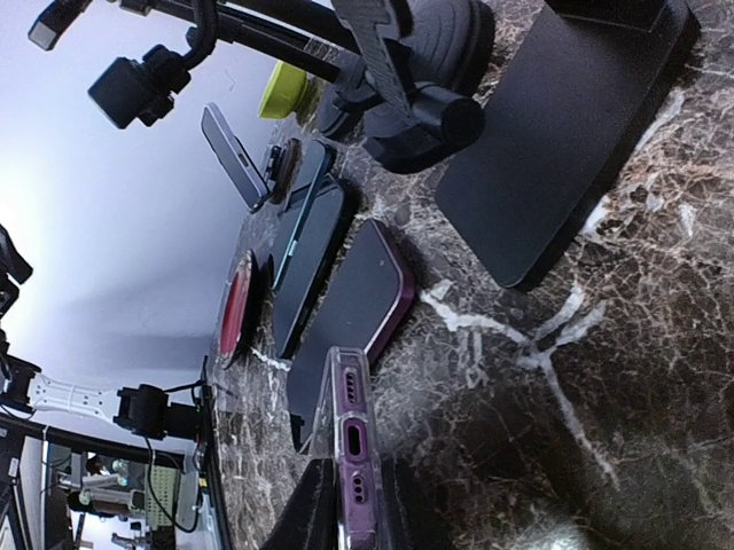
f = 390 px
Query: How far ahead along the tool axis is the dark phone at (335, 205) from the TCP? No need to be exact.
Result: 20cm
